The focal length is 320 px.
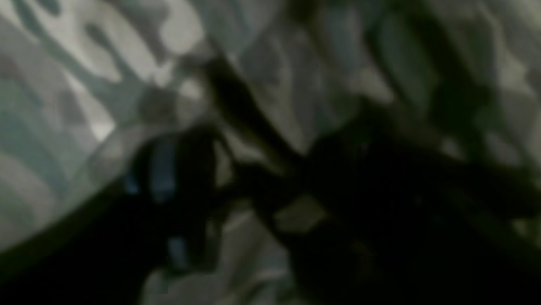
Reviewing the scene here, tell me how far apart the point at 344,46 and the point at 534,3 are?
0.065 meters

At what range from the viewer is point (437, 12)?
9.6cm

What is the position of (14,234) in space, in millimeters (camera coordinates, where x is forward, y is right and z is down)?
(131, -104, 33)

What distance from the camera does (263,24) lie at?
0.106 m

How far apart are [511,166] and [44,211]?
0.165m

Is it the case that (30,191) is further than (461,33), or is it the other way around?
(30,191)

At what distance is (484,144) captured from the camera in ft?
0.307

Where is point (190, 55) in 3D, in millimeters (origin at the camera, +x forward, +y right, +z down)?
(110, -27, -32)

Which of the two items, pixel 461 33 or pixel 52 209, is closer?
pixel 461 33

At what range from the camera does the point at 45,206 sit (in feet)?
0.411

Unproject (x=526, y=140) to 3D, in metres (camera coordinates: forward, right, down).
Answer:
(0.093, 0.076, -0.003)

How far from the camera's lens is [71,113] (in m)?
0.118

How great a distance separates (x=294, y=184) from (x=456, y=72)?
5.6 cm

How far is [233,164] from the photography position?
10.0 centimetres

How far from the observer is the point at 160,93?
0.353ft

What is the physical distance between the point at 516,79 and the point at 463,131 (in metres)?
0.020

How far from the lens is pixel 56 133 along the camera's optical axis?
0.120 m

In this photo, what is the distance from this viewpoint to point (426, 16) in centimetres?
9.4
